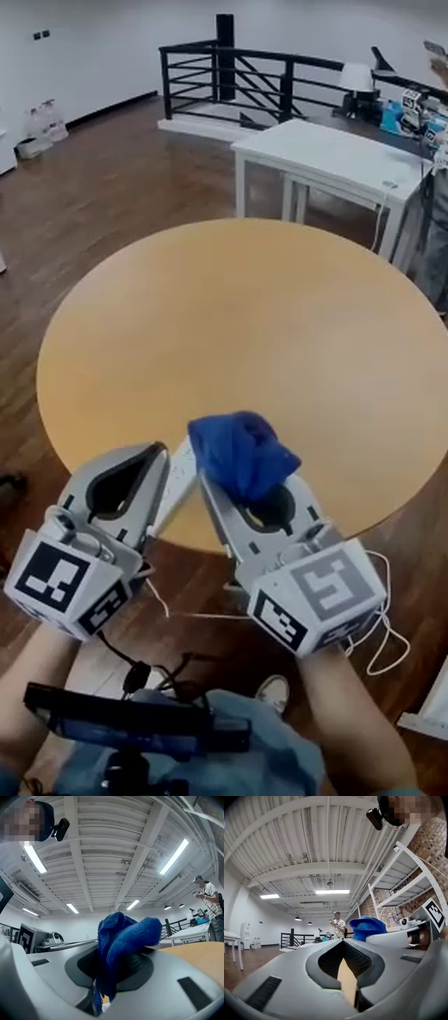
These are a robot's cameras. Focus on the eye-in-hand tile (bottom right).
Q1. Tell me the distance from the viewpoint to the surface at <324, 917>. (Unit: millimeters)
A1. approx. 5117 mm

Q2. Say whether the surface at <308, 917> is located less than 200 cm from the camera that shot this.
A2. no

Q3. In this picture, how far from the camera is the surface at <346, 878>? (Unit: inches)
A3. approx. 92.2 in

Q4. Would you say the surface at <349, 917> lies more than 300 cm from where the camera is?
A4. yes

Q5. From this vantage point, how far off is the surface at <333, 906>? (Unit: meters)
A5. approx. 4.662 m

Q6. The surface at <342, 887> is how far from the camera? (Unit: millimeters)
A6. approx. 2869 mm

